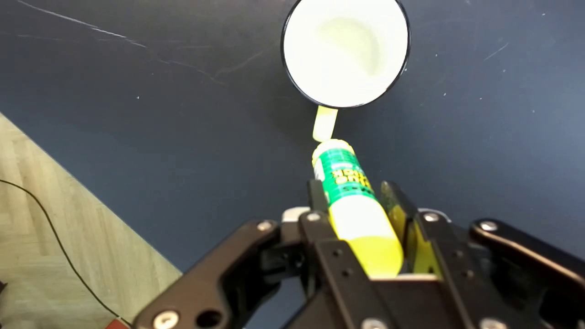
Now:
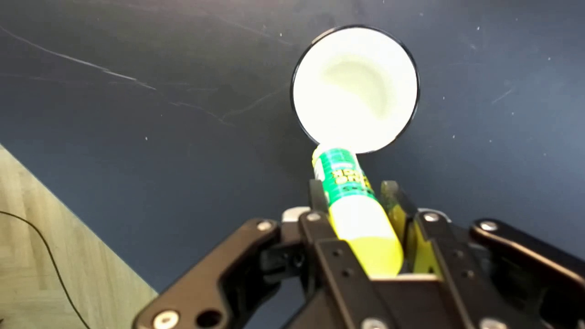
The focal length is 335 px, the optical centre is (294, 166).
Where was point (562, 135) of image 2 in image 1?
[551, 93]
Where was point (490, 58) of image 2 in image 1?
[483, 13]
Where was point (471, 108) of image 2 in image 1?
[462, 66]
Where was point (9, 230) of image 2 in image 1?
[7, 197]
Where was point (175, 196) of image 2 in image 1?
[169, 155]
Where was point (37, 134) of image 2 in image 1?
[28, 94]
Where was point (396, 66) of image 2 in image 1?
[387, 18]
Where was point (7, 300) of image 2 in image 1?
[10, 265]
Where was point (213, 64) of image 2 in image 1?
[203, 21]
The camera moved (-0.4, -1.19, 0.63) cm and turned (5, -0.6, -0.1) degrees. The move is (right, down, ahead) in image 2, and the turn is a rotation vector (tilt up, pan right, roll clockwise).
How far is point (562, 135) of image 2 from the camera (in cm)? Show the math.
Same point in image 1: (551, 93)
Lens distortion: small
Without the rotation = (551, 93) rotated by (-5, 0.6, 0.1) degrees = (553, 123)
Parallax in y = 123 - 135 = -12 px
Pixels from centre = 123 - 166 = -43 px
Depth = (focal length * move down - pixels from centre * move ahead) / parallax = (335 * (-1.19) - (-43) * 0.63) / (-12) = (-398.65 - (-27.09)) / (-12) = -371.56 / (-12) = 31.0 cm
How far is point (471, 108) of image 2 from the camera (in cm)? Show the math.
Same point in image 1: (462, 66)
Lens distortion: small
Without the rotation = (462, 66) rotated by (-5, 0.6, 0.1) degrees = (463, 97)
Parallax in y = 97 - 108 = -11 px
Pixels from centre = 97 - 166 = -69 px
Depth = (focal length * move down - pixels from centre * move ahead) / parallax = (335 * (-1.19) - (-69) * 0.63) / (-11) = (-398.65 - (-43.47)) / (-11) = -355.18 / (-11) = 32.3 cm
